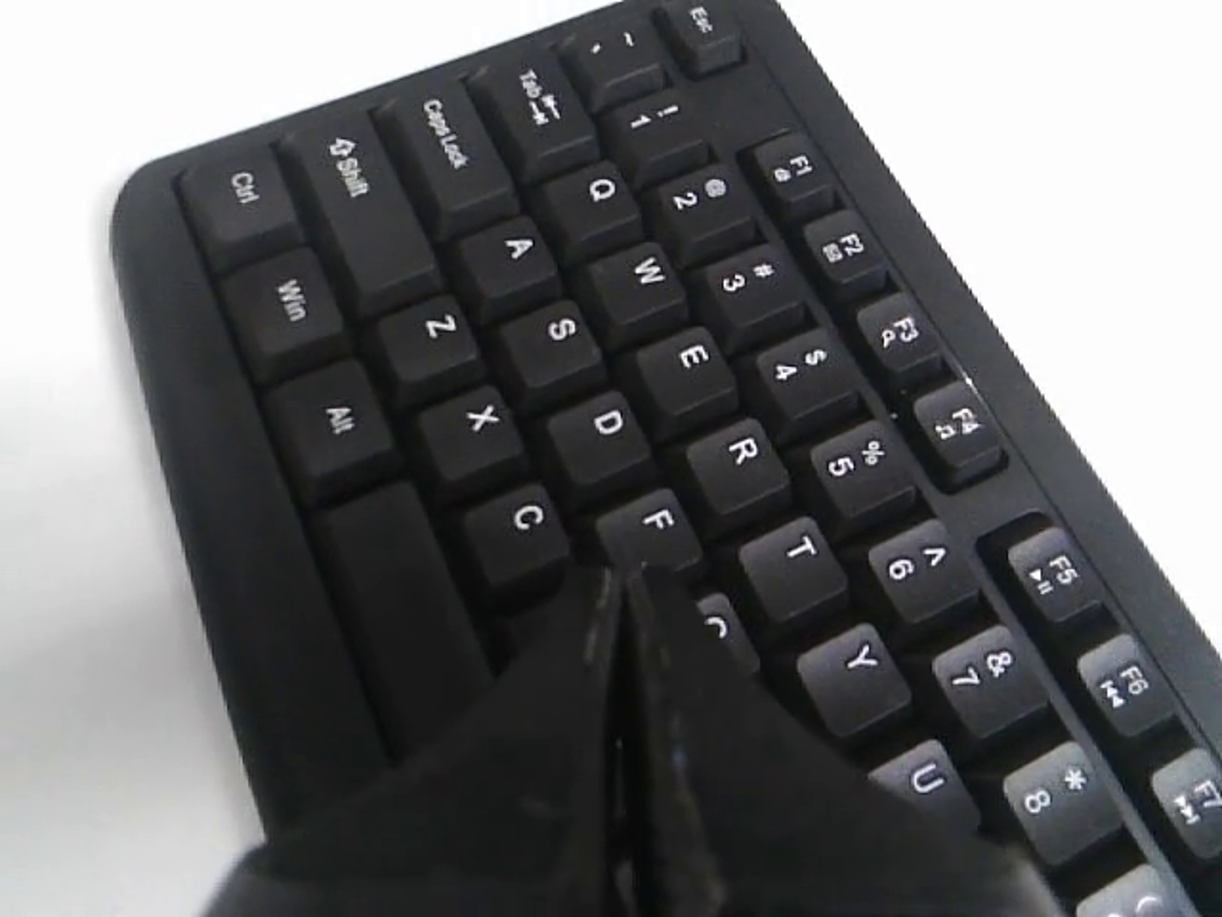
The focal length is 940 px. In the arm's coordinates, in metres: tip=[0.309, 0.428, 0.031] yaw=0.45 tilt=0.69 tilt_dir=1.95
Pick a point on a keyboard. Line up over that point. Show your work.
Keyboard: at (411, 182)
Going straight down, the gripper lands at: (606, 696)
Gap right in the image ≈ -0.037 m
Gap up in the image ≈ 0.091 m
Image right, in the arm's axes = (cos(yaw), sin(yaw)) = (cos(0.45), sin(0.45)) = (0.900, 0.435)
Image up, in the arm's axes = (-sin(yaw), cos(yaw)) = (-0.435, 0.900)
Move = gap right × image right + gap up × image up = -0.037 × (0.900, 0.435) + 0.091 × (-0.435, 0.900) = (-0.073, 0.066) m
Goal = tip + move = (0.309, 0.428) + (-0.073, 0.066) = (0.236, 0.494) m
Length of the move = √((-0.073)² + 0.066²) = 0.098 m
Lined up before the move (within 0.02 m)? 0.098 ≥ 0.02, so no
